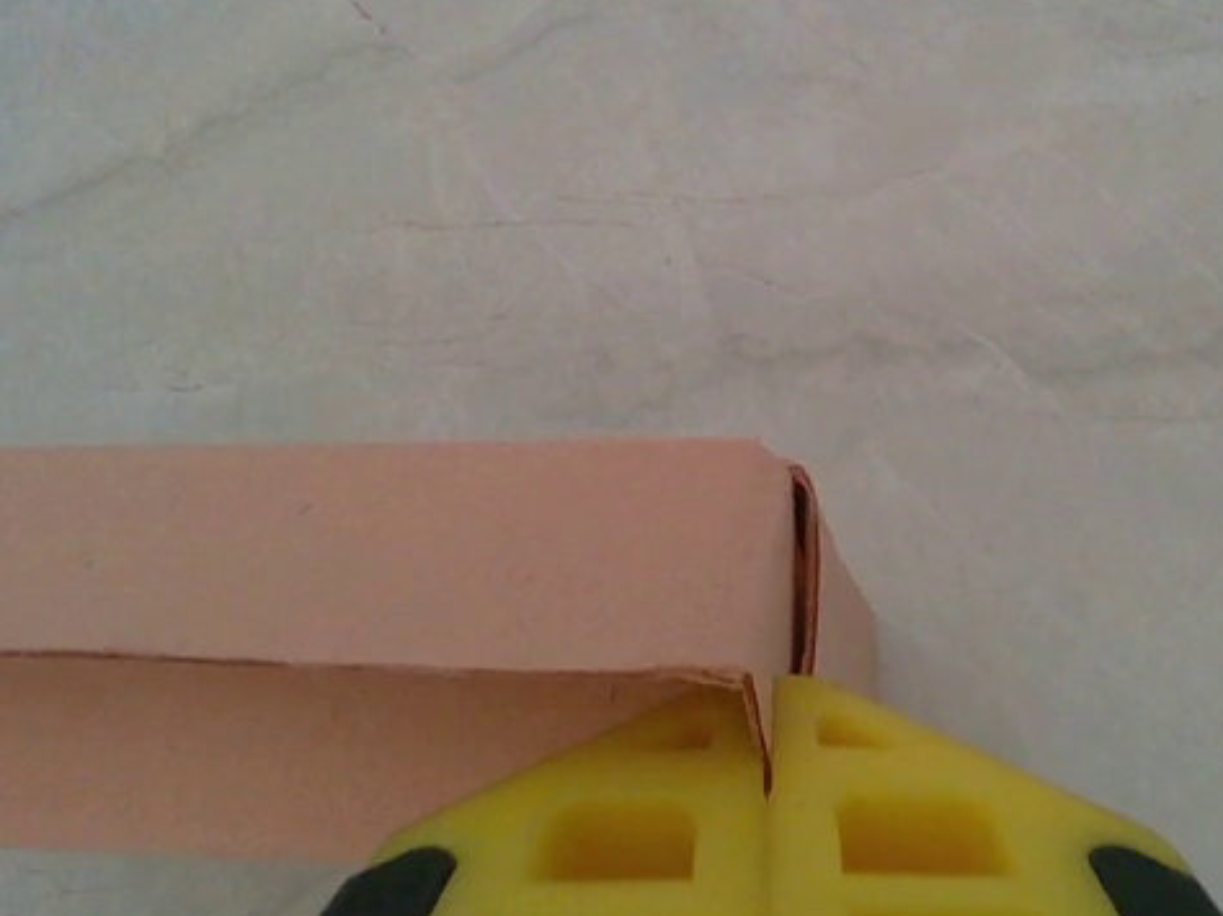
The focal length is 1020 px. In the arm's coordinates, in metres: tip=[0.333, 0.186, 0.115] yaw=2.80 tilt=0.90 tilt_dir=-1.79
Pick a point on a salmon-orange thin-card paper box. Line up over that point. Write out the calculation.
Salmon-orange thin-card paper box: at (473, 638)
Going straight down, the gripper lands at: (851, 779)
Offset right in the picture ≈ -0.024 m
Offset up in the picture ≈ 0.007 m
Picture right, in the arm's axes = (cos(yaw), sin(yaw)) = (cos(2.80), sin(2.80)) = (-0.942, 0.335)
Picture up, in the arm's axes = (-sin(yaw), cos(yaw)) = (-0.335, -0.942)
Move = offset right * picture right + offset up * picture up = -0.024 * (-0.942, 0.335) + 0.007 * (-0.335, -0.942) = (0.020, -0.015) m
Goal = tip + move = (0.333, 0.186) + (0.020, -0.015) = (0.353, 0.171) m
Distance to move = sqrt(0.020^2 + (-0.015)^2) = 0.025 m
Lined up already (within 0.02 m)? 0.025 >= 0.02, so no
